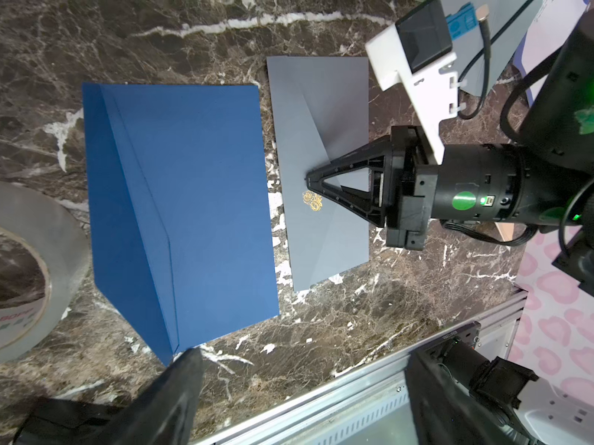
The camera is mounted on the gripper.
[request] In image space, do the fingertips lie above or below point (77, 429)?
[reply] Above
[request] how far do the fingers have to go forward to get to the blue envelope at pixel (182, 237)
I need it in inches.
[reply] 4.9 in
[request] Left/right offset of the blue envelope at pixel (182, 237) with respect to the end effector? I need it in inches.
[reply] Left by 4.1 in
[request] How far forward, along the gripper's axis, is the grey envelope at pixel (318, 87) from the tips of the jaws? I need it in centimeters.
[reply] 20.2 cm
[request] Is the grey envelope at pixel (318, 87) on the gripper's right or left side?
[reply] Right
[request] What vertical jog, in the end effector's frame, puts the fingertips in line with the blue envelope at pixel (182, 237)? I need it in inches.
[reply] Down by 0.8 in
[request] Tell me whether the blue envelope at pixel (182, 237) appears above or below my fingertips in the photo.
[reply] Above
